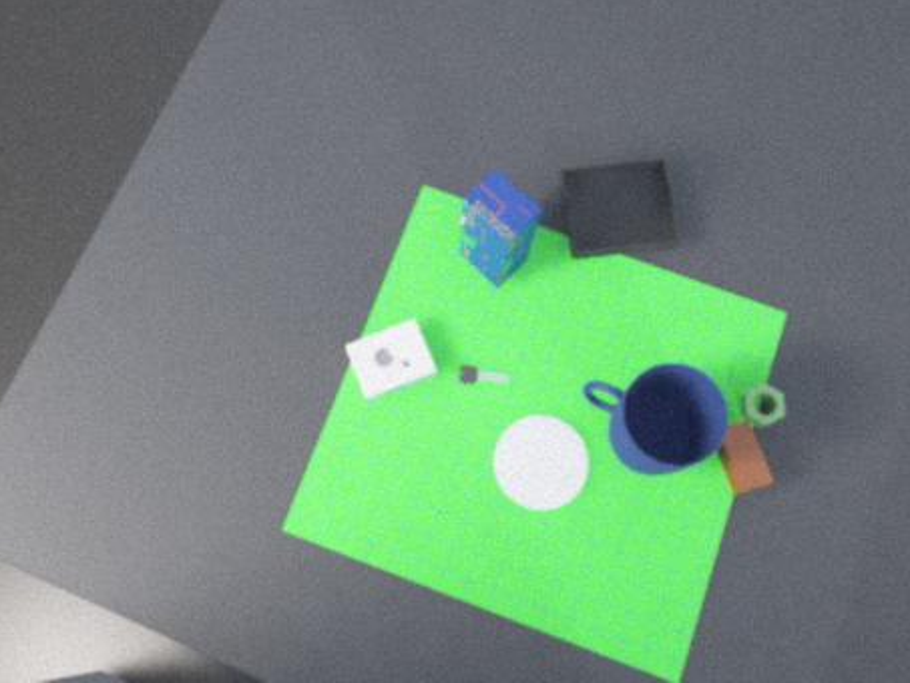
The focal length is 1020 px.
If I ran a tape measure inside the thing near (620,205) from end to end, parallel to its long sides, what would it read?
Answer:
11.2 centimeters
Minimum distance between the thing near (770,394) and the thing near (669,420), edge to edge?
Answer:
5.3 centimeters
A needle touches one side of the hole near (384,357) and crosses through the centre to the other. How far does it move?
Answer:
2.2 centimeters
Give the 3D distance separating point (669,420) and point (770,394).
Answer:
10.6 centimeters
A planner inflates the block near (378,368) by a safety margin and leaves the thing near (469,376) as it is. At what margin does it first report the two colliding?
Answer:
2.3 centimeters
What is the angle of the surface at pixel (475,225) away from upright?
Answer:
1°
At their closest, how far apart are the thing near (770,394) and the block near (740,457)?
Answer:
0.8 centimeters
